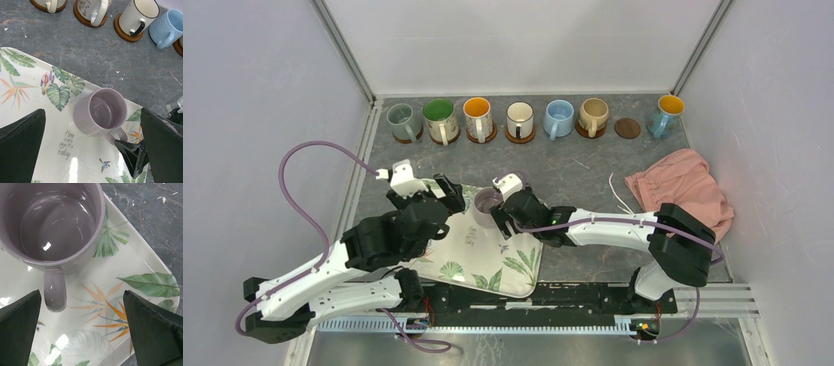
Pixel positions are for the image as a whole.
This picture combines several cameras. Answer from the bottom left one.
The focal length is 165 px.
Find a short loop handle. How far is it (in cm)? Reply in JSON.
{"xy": [55, 289], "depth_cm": 13.6}
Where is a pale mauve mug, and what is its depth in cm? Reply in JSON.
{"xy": [48, 225], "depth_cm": 19.2}
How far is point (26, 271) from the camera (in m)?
0.210
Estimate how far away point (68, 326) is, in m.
0.213
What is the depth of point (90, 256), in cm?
21.2
